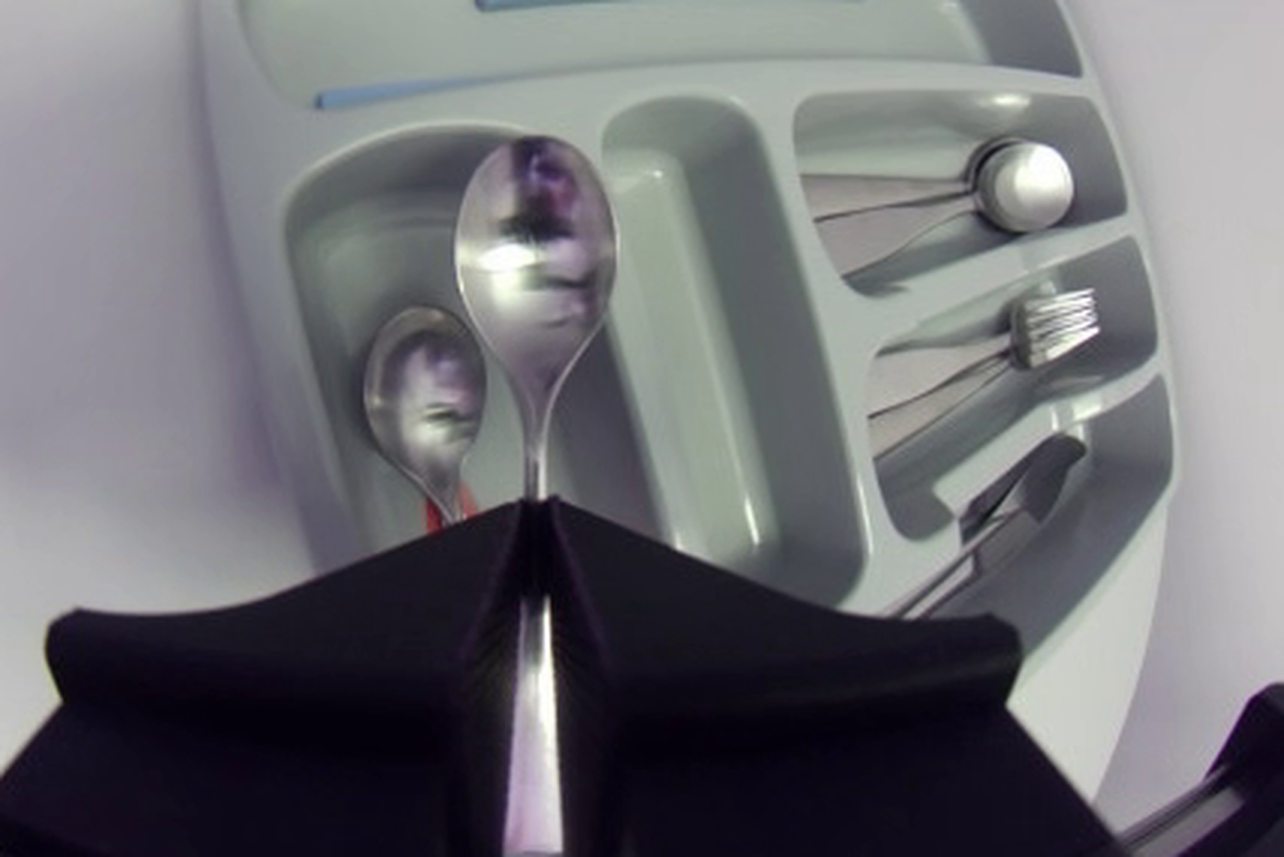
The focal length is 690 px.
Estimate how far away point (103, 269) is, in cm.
13.4
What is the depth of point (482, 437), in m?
0.15
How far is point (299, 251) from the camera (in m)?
0.13
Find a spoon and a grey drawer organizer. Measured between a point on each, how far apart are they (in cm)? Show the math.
Spoon: at (428, 362), depth ~ 14.2 cm
Grey drawer organizer: at (729, 91), depth ~ 14.7 cm
Difference across the image ~ 9.1 cm
Depth difference = 14.7 - 14.2 = 0.5 cm
Straight-line distance = sqrt(difference across the image**2 + depth difference**2) = sqrt(9.1**2 + 0.5**2) = 9.1 cm
